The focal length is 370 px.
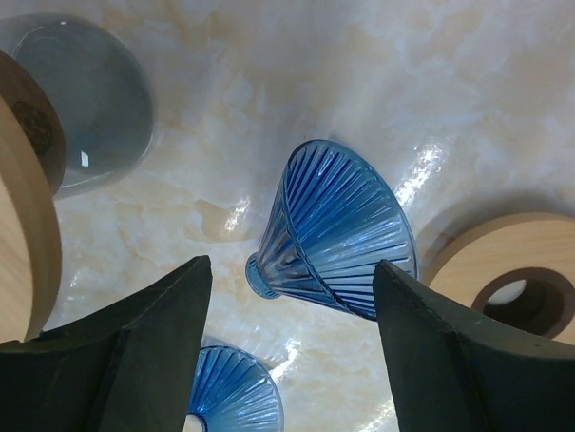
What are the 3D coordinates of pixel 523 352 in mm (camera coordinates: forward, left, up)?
(62, -40, -23)

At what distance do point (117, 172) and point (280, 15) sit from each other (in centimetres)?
13.1

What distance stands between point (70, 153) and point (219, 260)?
0.364 feet

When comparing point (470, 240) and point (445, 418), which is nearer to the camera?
point (445, 418)

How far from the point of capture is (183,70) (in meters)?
0.20

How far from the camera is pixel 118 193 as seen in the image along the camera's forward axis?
0.760 feet

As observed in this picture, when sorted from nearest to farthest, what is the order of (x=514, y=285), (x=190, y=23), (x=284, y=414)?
(x=190, y=23), (x=514, y=285), (x=284, y=414)

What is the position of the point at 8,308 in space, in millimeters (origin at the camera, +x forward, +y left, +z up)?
(88, 67, -22)

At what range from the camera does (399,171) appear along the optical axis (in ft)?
0.71

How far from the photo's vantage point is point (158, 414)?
0.306ft

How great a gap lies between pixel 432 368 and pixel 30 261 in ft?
0.31

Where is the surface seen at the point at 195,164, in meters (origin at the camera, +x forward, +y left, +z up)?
(0.221, 0.055, 0.031)

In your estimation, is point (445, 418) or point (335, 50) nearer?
point (445, 418)

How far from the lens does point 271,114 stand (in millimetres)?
207

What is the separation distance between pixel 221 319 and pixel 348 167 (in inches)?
5.62

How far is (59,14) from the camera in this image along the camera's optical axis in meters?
0.19

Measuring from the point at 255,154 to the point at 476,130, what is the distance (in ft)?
0.41

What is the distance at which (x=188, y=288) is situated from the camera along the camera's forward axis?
119 millimetres

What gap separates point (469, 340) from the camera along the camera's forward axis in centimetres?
7.1

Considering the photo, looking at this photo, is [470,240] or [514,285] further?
[514,285]

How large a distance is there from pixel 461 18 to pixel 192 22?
13.4cm

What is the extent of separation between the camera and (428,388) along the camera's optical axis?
8.7cm

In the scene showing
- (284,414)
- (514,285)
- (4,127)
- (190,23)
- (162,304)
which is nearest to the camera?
(4,127)
